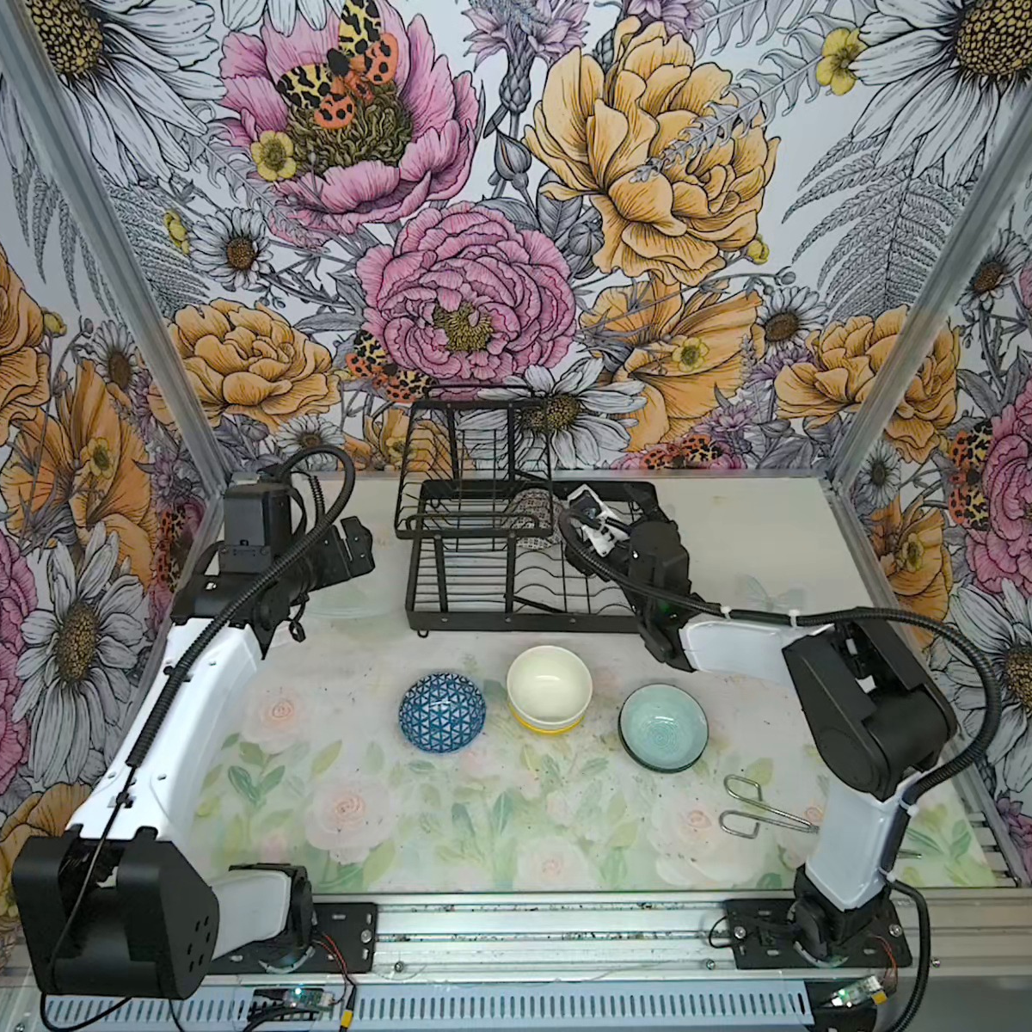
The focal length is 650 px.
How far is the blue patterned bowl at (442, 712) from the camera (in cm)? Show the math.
Endpoints: (404, 693), (481, 732)
True size ≈ 11.8 cm
Size in the image = √((481 - 404)² + (732 - 693)²) = 86 px
Depth = focal length · true size / size in the image = 650 · 11.8 / 86 = 89.2 cm
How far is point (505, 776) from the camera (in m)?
0.88
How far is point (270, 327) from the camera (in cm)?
104.2
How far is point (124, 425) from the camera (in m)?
0.97
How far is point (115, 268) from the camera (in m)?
0.92
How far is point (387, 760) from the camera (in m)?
0.89
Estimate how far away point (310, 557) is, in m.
0.70
